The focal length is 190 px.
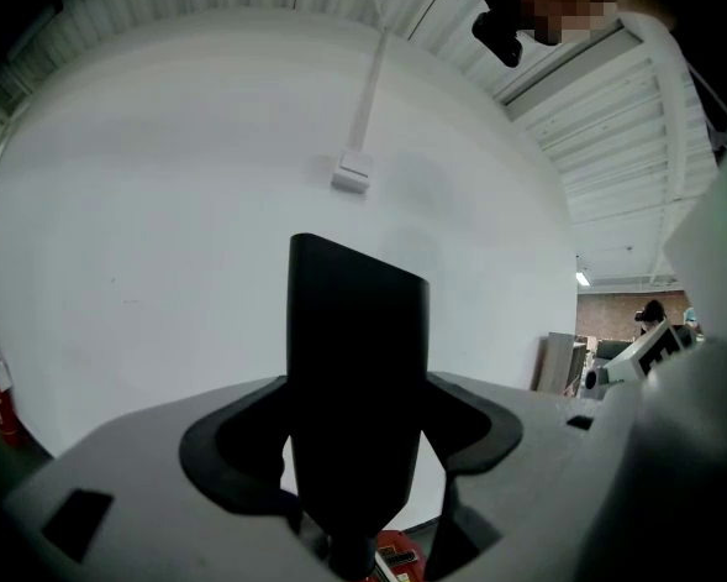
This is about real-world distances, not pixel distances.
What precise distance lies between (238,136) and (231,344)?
1.614 ft

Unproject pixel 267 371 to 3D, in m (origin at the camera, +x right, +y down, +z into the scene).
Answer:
(-0.197, 0.166, 0.340)

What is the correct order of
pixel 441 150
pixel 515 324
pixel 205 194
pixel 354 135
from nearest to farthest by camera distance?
1. pixel 205 194
2. pixel 354 135
3. pixel 441 150
4. pixel 515 324

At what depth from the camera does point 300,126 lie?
0.376 m

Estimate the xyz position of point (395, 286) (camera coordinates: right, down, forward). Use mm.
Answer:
(16, -2, 92)

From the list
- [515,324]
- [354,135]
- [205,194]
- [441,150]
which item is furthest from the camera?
[515,324]

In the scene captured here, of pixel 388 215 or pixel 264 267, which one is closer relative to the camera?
pixel 264 267

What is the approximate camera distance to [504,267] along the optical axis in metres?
0.606

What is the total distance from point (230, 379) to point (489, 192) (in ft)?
3.299

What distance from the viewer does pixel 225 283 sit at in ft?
1.056

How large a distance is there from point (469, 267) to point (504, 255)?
0.751ft

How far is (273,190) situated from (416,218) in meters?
0.363

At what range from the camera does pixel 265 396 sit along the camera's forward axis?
0.221ft

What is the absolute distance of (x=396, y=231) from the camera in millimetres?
452

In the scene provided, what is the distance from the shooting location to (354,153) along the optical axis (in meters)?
0.372

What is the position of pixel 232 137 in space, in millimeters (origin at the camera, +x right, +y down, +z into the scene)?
(-321, -378, 319)

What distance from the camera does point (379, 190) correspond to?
1.448 feet

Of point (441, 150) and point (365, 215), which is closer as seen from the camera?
point (365, 215)

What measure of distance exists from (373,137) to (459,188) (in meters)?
0.327

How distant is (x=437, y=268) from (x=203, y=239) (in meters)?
0.569

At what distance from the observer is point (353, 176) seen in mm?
373

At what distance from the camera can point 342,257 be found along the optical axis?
0.089m

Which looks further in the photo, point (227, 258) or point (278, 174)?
point (278, 174)
